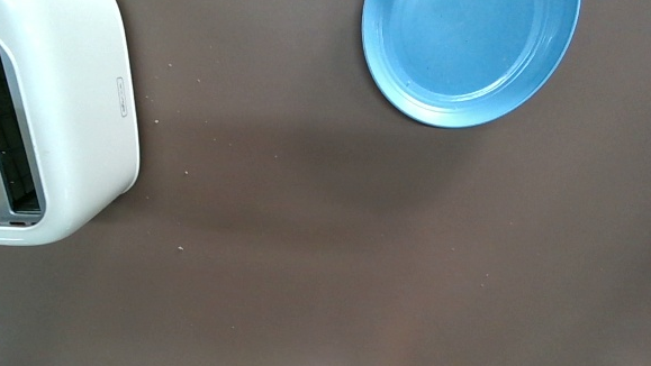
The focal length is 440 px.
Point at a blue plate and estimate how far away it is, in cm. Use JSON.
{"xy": [471, 38], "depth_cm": 42.8}
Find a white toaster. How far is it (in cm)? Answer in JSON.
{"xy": [66, 90], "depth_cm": 33.1}
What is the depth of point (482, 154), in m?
0.48
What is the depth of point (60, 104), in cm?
32.7
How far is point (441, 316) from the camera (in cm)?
58.7
